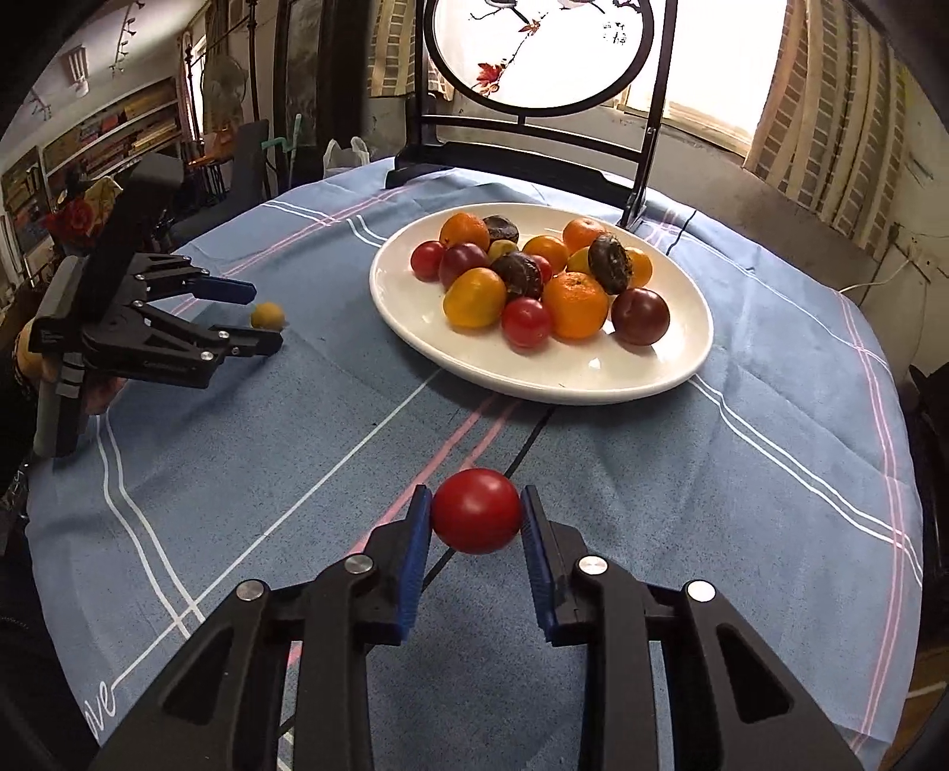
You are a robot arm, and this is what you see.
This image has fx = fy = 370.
Q: Judging sizes from this photo as if everything were the same distance away, would you overestimate or underestimate the size of the red tomato at pixel (477, 518) relative to the black-framed round bird screen?
[a] overestimate [b] underestimate
A: [a]
Q: Suppose a depth sensor's output is colored so far things are bright and near things are dark. Which of the red tomato at pixel (477, 518) or the black-framed round bird screen shows up brighter?
[a] the red tomato [b] the black-framed round bird screen
A: [b]
